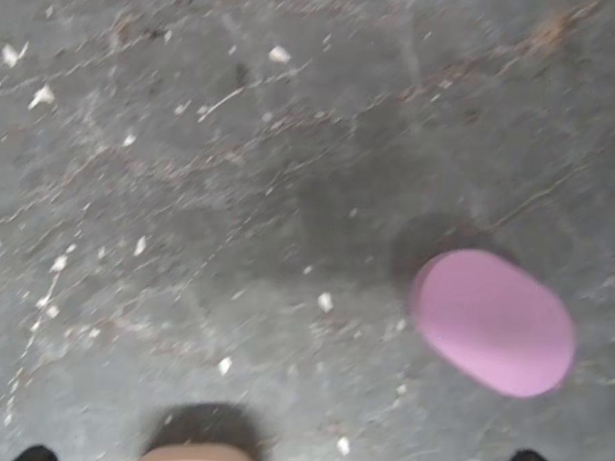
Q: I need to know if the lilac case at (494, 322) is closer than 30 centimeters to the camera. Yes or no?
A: yes
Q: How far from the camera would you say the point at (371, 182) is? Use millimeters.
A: 203 millimeters
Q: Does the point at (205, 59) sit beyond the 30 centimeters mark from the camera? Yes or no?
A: no
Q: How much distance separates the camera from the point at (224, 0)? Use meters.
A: 0.206 meters
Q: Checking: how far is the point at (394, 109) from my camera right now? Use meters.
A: 0.204 meters
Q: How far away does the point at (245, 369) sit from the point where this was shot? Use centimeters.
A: 20.0 centimeters
